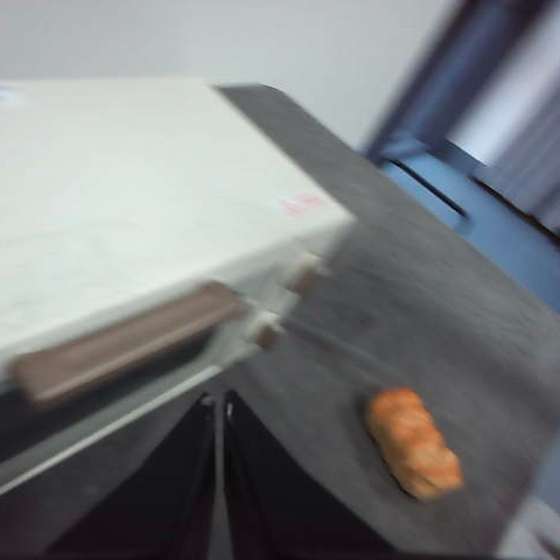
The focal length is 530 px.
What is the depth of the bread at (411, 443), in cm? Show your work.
Real span: about 6.0 cm
Edge pixels: (383, 461), (437, 428)
Span in pixels = sqrt((437 - 383)^2 + (461 - 428)^2) = 63 px
Depth = focal length * real span / span in pixels = 530 * 6.0 / 63 = 50.5 cm
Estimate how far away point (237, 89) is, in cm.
105.2
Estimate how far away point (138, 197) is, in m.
0.336
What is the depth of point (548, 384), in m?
0.714
